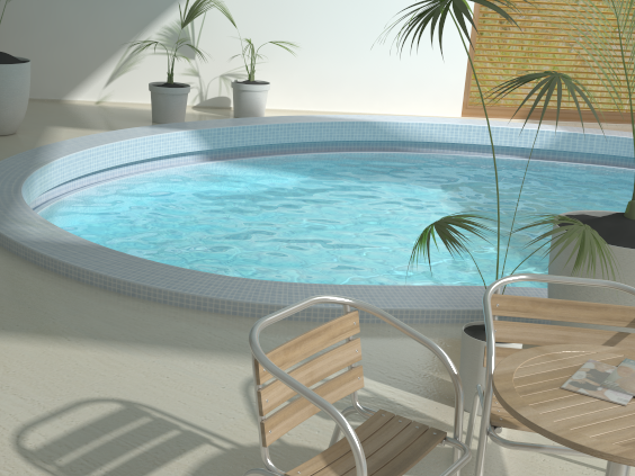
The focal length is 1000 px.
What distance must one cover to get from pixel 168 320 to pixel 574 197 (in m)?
5.35

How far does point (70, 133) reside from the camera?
29.4 feet

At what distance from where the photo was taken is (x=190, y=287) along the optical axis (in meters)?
5.03

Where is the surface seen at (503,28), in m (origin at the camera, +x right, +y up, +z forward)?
(3.46, 3.90, 18.73)

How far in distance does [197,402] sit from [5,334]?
3.54 ft

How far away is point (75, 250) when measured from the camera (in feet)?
17.9

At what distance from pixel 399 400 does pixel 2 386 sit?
1.62m

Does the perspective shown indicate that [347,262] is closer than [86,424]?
No

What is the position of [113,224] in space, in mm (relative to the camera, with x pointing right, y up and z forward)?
(-1484, 99, 7184)

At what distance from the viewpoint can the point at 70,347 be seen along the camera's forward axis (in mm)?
4394

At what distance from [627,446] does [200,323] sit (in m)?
2.75

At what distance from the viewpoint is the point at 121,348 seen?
14.5 ft

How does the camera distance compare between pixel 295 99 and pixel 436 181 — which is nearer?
pixel 436 181

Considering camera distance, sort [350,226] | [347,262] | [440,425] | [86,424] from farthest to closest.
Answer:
[350,226] → [347,262] → [440,425] → [86,424]

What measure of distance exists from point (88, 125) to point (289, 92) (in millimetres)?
2479

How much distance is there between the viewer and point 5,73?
834 centimetres

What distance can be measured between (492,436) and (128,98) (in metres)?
8.20

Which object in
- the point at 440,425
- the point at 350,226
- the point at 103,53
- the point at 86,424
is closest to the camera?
the point at 86,424

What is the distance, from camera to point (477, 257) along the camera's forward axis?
7109mm

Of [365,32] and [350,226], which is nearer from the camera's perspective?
[350,226]

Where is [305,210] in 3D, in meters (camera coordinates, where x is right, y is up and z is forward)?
(-0.10, 0.22, 7.96)

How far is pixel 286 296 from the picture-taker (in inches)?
198

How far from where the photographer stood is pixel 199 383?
4.15 m
